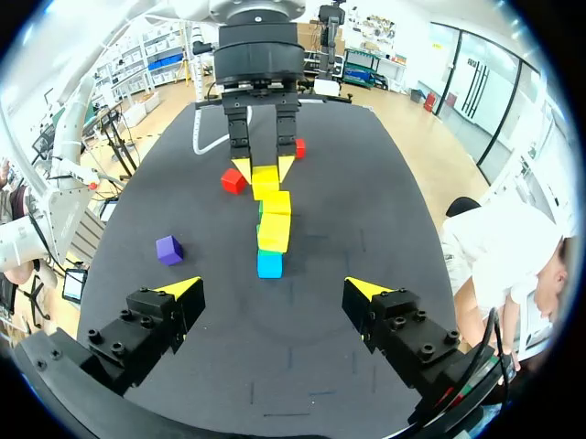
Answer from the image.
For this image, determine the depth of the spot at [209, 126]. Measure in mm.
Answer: 470
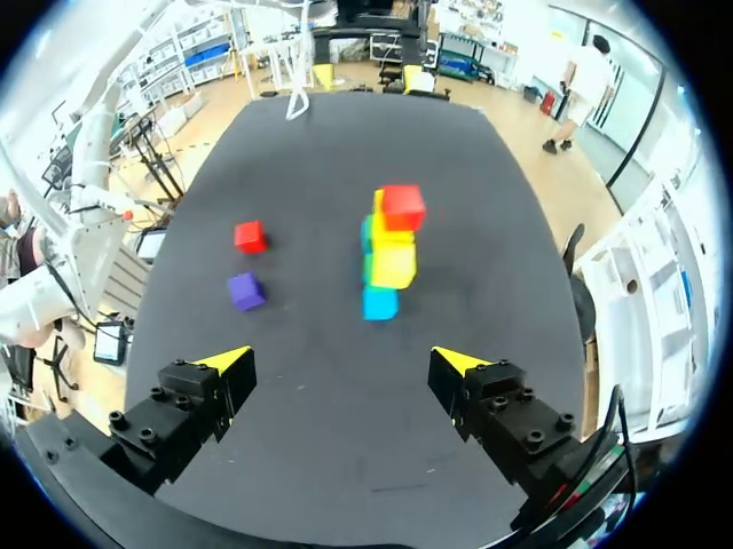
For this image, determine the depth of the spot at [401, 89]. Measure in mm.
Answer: 1837
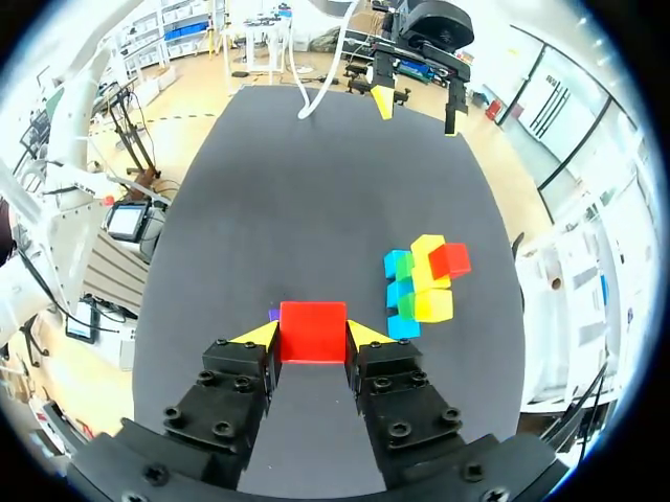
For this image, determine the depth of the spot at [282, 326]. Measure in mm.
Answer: 97
